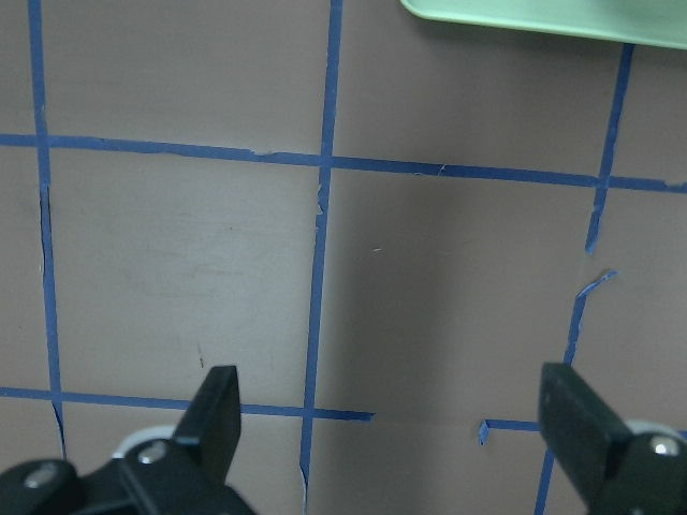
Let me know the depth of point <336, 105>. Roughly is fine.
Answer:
0.41 m.
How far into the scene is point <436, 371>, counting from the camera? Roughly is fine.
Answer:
0.47 m.
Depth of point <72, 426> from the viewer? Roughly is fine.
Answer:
0.48 m.
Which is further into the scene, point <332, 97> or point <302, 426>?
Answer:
Point <302, 426>.
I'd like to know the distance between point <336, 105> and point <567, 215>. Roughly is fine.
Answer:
0.22 m.
